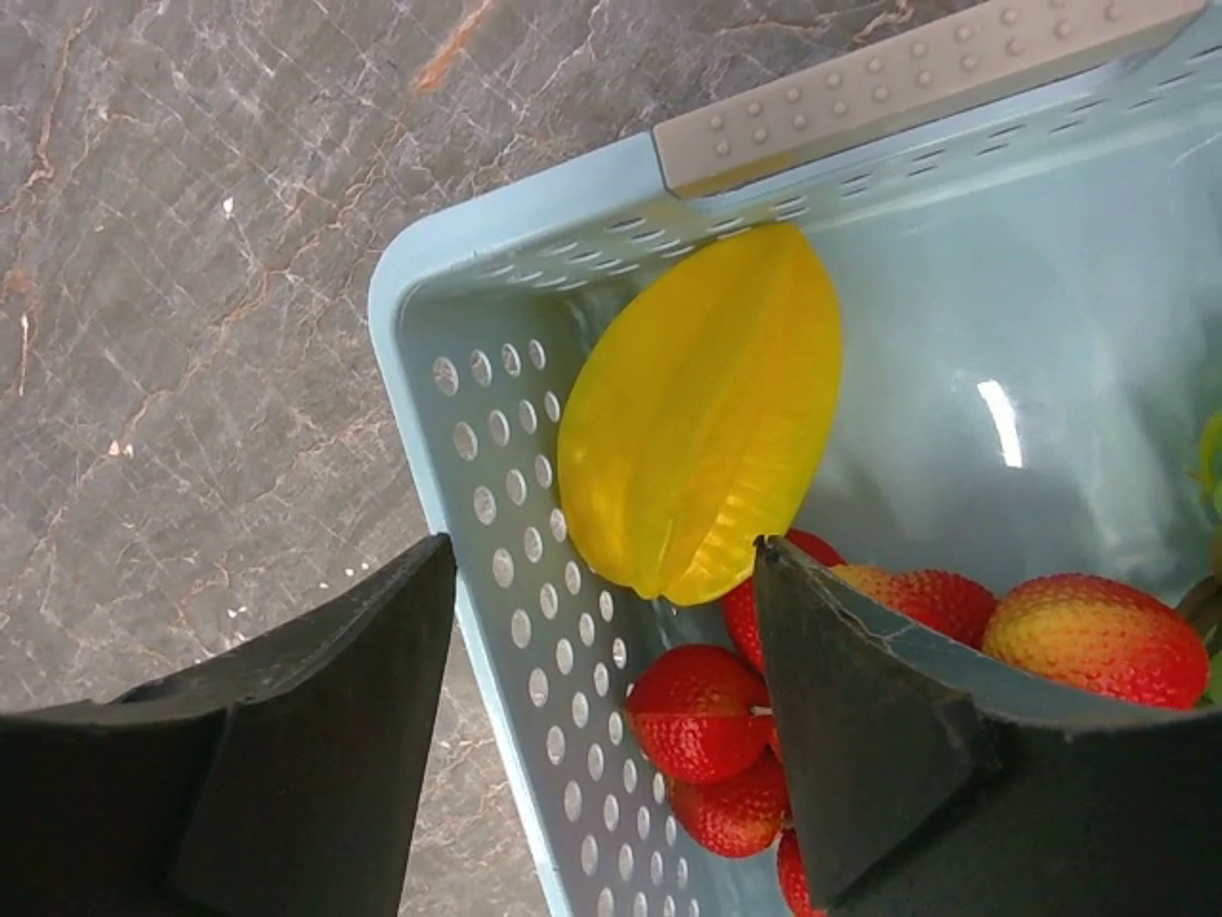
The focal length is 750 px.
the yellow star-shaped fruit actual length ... 9 centimeters
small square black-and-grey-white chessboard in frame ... no
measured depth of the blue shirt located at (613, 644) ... not visible
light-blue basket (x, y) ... (440, 287)
